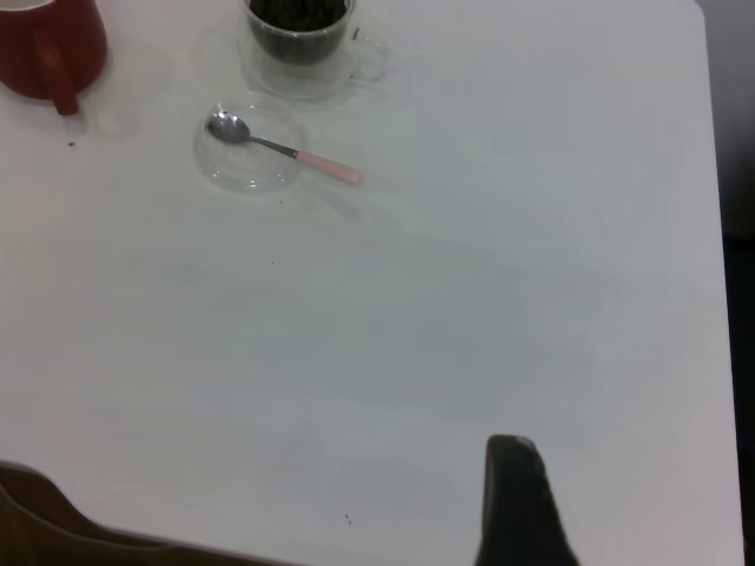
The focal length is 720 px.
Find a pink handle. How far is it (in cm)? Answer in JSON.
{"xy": [342, 171], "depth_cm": 56.7}
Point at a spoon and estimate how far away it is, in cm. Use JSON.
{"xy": [227, 126], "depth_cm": 57.1}
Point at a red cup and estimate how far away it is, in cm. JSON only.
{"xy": [53, 41], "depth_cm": 51.2}
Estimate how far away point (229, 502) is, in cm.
44.2
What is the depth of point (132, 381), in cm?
47.2
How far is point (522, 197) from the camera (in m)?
0.57
